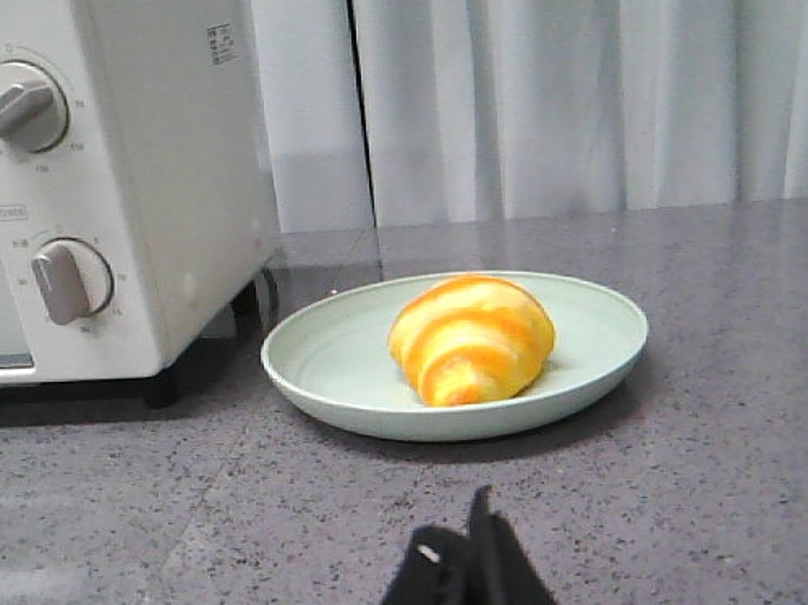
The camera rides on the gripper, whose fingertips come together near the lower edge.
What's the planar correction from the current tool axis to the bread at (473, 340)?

0.7 cm right, 4.6 cm down

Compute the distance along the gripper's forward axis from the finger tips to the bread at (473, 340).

24.7 cm

